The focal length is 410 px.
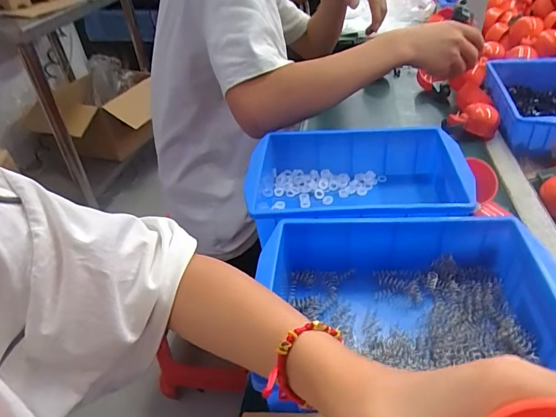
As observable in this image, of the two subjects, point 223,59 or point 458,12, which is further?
point 458,12

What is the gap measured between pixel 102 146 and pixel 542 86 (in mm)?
1560

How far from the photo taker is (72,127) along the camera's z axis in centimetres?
170.1

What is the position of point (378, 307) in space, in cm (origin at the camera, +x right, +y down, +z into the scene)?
(10.1, 9.9, 40.0)

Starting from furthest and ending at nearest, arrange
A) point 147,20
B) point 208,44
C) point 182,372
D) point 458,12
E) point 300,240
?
point 147,20 > point 182,372 > point 458,12 > point 208,44 > point 300,240

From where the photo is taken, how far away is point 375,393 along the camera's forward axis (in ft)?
0.566

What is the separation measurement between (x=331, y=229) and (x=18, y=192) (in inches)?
10.29

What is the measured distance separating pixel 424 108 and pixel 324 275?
47.8 cm

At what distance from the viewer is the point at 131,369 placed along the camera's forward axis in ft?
1.093

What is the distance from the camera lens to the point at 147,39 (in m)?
1.706

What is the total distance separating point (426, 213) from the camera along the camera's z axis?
401mm

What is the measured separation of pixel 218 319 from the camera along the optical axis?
0.286 metres

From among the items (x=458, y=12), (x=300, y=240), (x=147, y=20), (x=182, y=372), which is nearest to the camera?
(x=300, y=240)

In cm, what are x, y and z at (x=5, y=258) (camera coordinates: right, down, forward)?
(-14.3, 2.6, 23.1)

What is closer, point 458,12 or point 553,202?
point 553,202

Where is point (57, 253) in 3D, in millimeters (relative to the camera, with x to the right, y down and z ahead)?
(-129, 27, 254)

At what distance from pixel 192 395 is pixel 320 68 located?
0.936 meters

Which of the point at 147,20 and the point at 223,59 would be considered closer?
the point at 223,59

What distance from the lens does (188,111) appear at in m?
0.729

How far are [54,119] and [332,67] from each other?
1087 mm

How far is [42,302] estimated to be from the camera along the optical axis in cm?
24.5

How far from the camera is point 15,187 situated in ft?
0.806

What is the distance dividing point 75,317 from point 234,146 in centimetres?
49.3
